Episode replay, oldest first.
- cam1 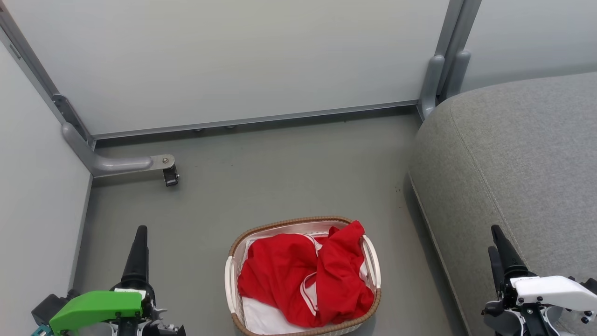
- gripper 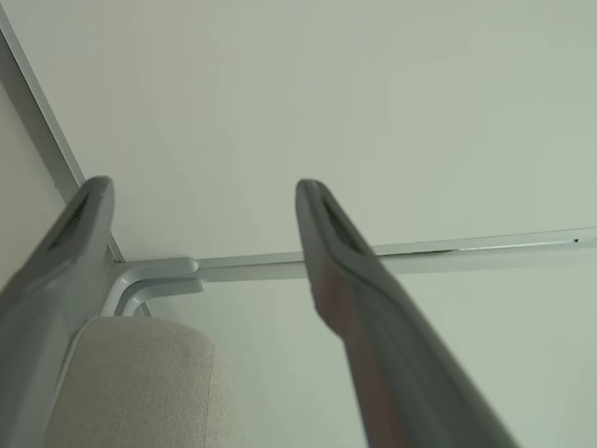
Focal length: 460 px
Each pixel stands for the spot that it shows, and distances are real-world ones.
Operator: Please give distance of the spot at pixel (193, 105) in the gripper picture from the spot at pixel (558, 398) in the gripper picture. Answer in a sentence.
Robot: I get 115.8 centimetres.
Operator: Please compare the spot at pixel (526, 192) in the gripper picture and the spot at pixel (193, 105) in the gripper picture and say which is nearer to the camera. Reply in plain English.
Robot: The spot at pixel (193, 105) in the gripper picture, by the look of it.
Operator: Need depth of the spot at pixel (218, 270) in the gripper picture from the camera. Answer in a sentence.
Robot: That's 97.8 centimetres.
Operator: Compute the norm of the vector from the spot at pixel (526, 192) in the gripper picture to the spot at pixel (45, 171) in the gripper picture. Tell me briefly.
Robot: Roughly 88.3 centimetres.
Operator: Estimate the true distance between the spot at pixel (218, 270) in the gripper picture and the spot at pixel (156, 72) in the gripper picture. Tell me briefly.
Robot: Approximately 45.8 centimetres.
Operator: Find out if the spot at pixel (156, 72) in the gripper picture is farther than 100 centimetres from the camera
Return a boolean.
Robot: false
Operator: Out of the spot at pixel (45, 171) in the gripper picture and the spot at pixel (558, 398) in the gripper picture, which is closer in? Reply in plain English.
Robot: The spot at pixel (45, 171) in the gripper picture, it seems.
